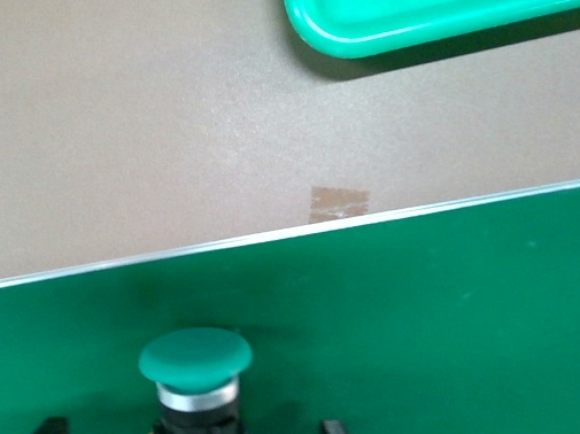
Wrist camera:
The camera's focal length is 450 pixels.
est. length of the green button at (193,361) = 4.1 cm
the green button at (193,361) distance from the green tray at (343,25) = 16.9 cm
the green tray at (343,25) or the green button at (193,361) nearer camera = the green button
